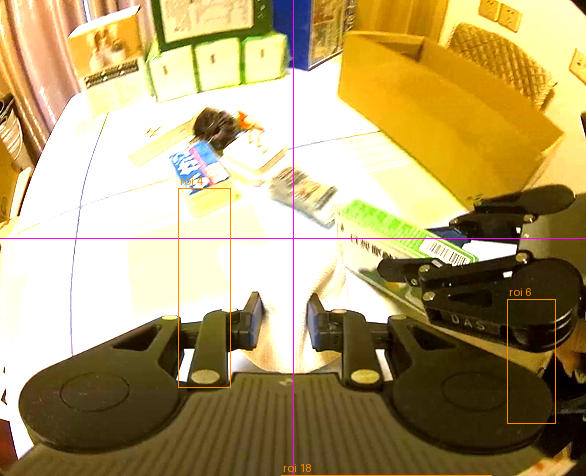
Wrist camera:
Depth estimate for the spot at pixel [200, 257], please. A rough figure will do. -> 0.25 m
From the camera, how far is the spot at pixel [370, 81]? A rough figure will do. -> 0.35 m
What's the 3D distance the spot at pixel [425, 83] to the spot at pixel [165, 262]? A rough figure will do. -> 0.36 m
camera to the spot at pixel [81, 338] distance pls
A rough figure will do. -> 0.19 m
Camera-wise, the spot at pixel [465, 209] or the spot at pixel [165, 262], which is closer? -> the spot at pixel [165, 262]
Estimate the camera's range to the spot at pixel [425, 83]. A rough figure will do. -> 0.27 m
